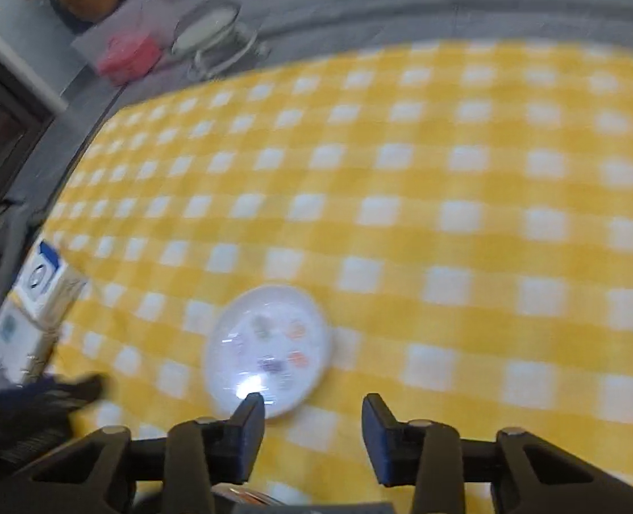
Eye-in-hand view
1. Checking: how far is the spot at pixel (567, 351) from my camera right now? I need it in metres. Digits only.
0.217
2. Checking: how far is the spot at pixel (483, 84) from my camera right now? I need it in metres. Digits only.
0.353
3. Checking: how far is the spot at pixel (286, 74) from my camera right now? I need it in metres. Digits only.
0.480
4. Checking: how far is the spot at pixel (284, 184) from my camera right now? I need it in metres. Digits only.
0.377
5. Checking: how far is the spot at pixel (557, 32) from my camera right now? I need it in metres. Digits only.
0.941
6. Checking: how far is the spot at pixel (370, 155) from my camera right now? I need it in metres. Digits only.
0.356
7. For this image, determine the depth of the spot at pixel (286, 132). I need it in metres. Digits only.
0.417
